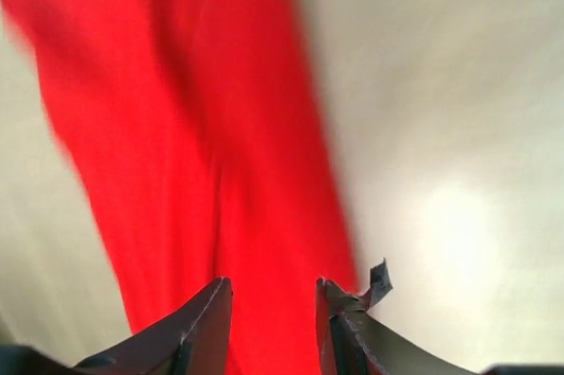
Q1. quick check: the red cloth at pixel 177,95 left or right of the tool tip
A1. Left

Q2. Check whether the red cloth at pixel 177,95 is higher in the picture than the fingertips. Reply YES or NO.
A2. YES

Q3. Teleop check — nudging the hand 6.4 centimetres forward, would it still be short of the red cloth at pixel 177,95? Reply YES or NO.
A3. YES

